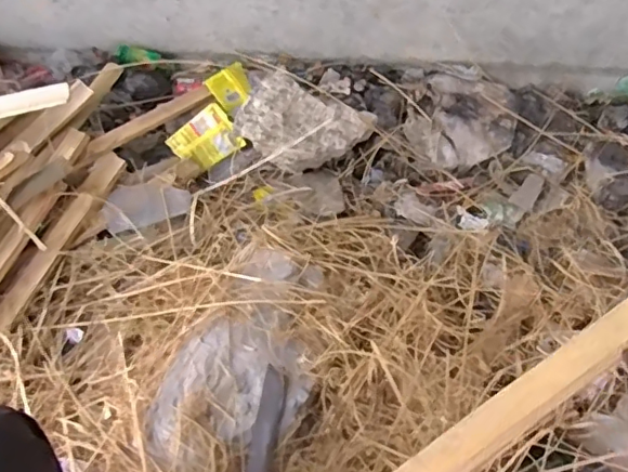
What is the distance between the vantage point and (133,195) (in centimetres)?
106.6

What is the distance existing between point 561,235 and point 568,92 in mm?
351

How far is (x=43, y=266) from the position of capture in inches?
37.76

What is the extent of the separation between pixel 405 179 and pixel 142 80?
1.809ft

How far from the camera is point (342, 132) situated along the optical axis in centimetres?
108.9

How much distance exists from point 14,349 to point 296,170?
542 mm

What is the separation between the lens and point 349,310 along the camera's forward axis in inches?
34.10

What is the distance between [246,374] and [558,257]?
1.902 feet

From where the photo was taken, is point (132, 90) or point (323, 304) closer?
point (323, 304)

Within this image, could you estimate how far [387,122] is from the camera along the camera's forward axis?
1173 millimetres

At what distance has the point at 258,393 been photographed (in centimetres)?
82.8

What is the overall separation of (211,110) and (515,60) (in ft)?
2.05

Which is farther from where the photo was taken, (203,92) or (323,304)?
(203,92)

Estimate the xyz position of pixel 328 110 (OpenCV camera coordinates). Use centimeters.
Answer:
(2.7, -23.0, 112.2)

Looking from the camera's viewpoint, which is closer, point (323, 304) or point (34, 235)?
point (323, 304)

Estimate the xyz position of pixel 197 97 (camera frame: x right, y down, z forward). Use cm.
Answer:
(-22.4, -26.5, 117.3)

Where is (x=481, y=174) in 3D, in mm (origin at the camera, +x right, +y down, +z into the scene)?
(315, -115, 1150)

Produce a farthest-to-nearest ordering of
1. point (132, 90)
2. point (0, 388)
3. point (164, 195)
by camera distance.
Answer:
point (132, 90), point (164, 195), point (0, 388)

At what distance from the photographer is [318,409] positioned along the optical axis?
2.691 ft

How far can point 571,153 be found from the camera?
117.7 cm

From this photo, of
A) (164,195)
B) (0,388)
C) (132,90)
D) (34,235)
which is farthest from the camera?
(132,90)

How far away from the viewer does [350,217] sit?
1.08 meters

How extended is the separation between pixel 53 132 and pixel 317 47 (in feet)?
1.67
